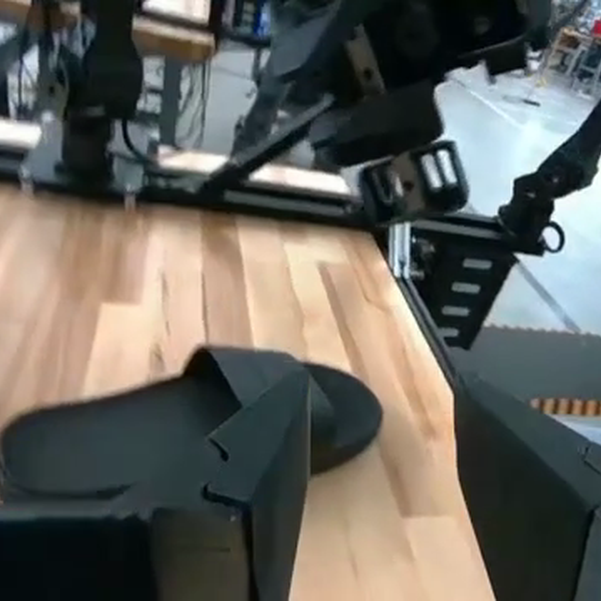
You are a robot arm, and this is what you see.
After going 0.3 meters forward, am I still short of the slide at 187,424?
no
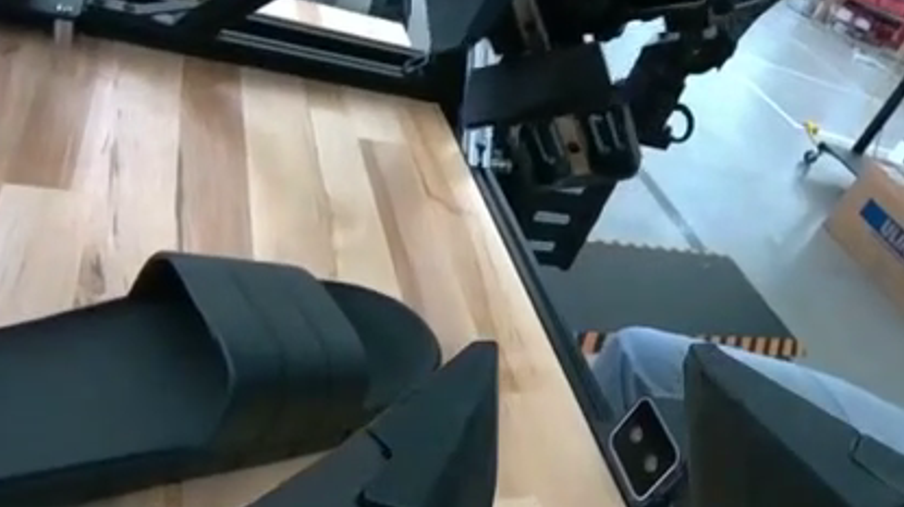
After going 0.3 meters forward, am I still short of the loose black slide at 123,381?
no
